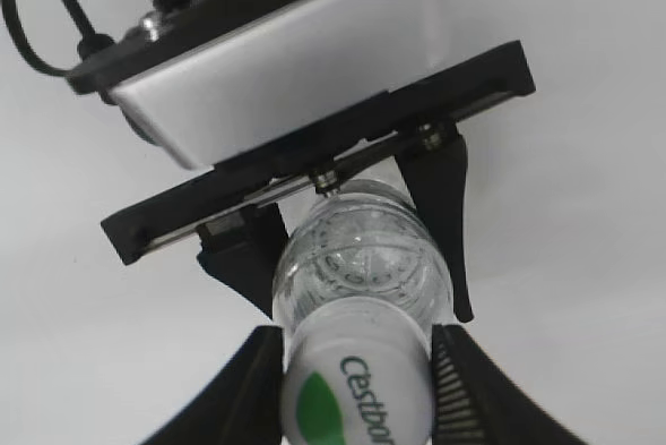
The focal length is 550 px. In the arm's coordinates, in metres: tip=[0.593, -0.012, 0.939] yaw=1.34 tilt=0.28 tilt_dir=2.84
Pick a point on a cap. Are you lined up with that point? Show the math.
Cap: at (356, 409)
Spot straight below the gripper: (359, 367)
Gap right in the picture ≈ 0.000 m
Gap up in the picture ≈ -0.003 m
Picture right, in the arm's axes = (cos(yaw), sin(yaw)) = (cos(1.34), sin(1.34)) = (0.229, 0.973)
Picture up, in the arm's axes = (-sin(yaw), cos(yaw)) = (-0.973, 0.229)
Move = gap right * picture right + gap up * picture up = 0.000 * (0.229, 0.973) + (-0.003) * (-0.973, 0.229) = (0.003, -0.001) m
Goal = tip + move = (0.593, -0.012) + (0.003, -0.001) = (0.596, -0.013) m
Distance to move = sqrt(0.003^2 + (-0.001)^2) = 0.003 m
Lined up (within 0.02 m)? 0.003 < 0.02, so yes
